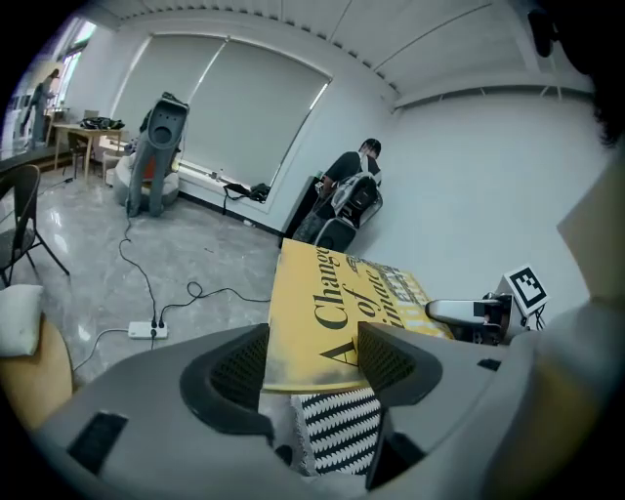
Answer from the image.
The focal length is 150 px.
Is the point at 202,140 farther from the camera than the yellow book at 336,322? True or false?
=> True
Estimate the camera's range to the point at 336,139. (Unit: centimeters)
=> 173 cm
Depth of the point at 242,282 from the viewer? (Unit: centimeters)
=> 120 cm
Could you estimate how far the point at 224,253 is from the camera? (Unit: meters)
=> 1.36 m
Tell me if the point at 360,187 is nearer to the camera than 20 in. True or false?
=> False
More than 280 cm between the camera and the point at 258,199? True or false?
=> False
